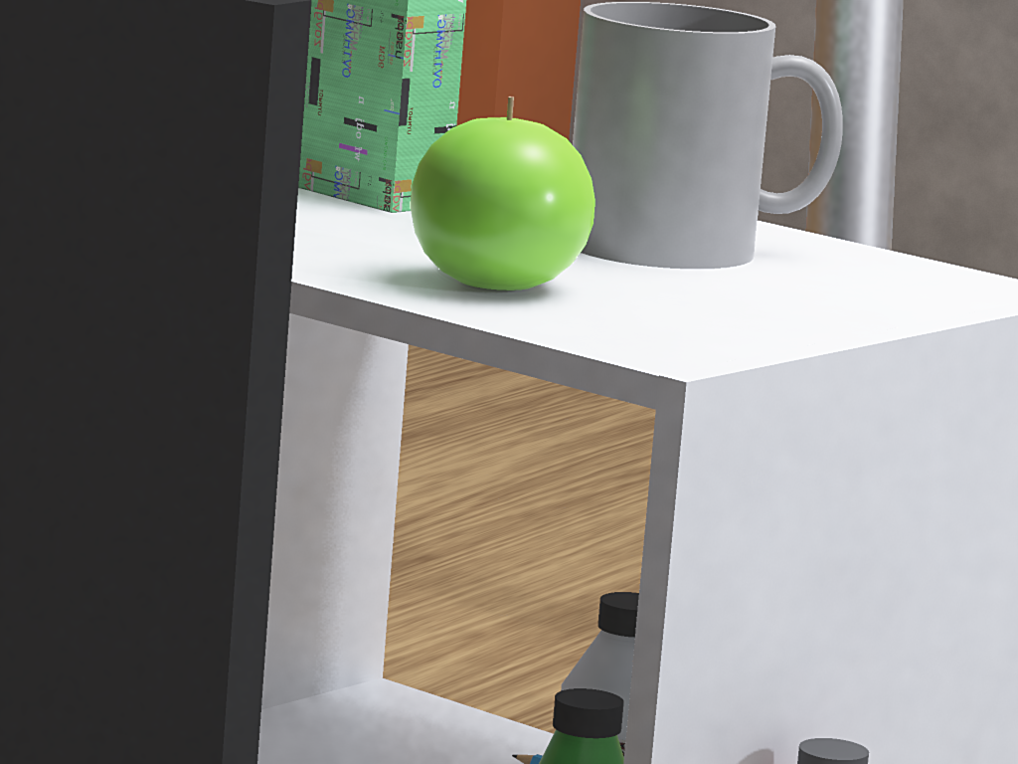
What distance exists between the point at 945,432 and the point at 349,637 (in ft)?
1.57

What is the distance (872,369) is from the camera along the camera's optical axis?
1.90 metres

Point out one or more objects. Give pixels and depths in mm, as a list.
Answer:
- mug (685,131): 2009 mm

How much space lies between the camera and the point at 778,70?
2045 mm

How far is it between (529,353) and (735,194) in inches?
8.68

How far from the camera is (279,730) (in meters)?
2.25

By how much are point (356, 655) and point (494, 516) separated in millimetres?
439

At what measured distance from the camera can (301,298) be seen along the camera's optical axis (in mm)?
1923

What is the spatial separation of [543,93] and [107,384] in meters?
2.37

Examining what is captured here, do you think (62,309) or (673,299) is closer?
(62,309)

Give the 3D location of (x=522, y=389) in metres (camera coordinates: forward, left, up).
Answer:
(3.116, -0.010, -0.005)

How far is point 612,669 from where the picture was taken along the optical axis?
2003 mm

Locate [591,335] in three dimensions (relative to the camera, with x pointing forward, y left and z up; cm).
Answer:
(186.6, -3.5, 2.0)

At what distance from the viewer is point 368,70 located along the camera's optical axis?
6.887 ft

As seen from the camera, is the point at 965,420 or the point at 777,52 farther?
the point at 777,52

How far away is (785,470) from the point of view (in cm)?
186.1

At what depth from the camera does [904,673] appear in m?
1.97

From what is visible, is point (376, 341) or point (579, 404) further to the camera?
point (579, 404)
